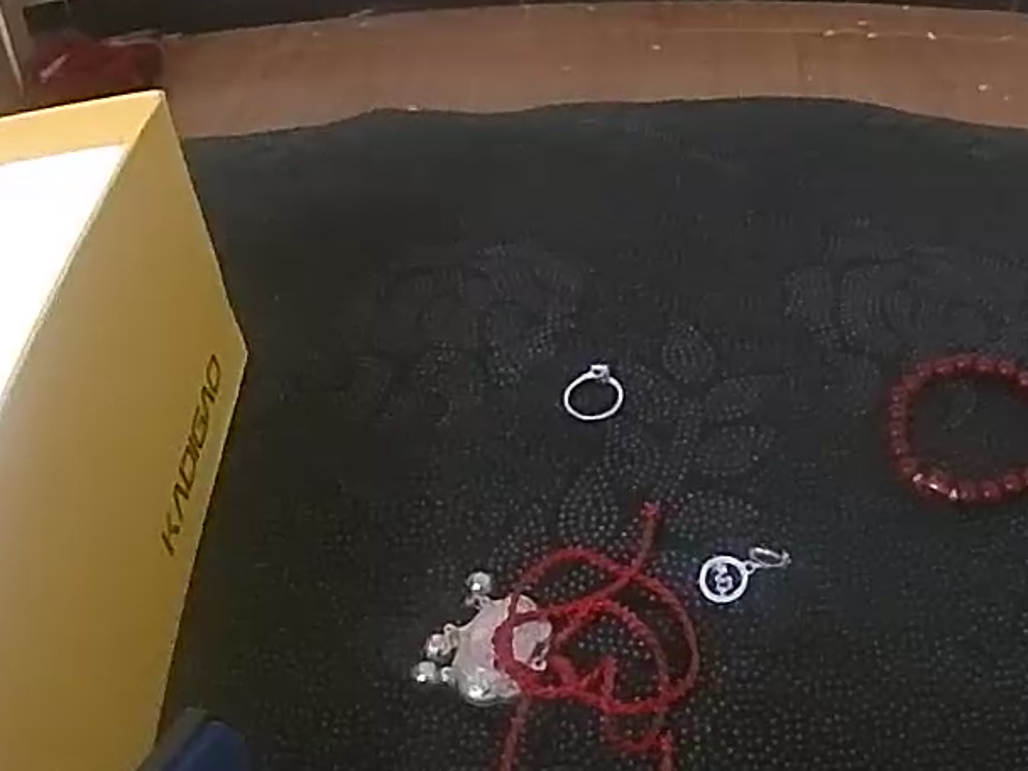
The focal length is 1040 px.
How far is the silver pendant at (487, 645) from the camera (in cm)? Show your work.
Physical size ~ 3.1 cm
Edge pixels: (456, 692), (521, 598)
Size in the image = sqrt((521 - 456)**2 + (692 - 598)**2) = 114 px
Distance = focal length * physical size / size in the image = 1040 * 3.1 / 114 = 28.3 cm
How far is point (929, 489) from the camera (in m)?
0.306
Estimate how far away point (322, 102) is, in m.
1.352
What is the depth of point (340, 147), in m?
0.443
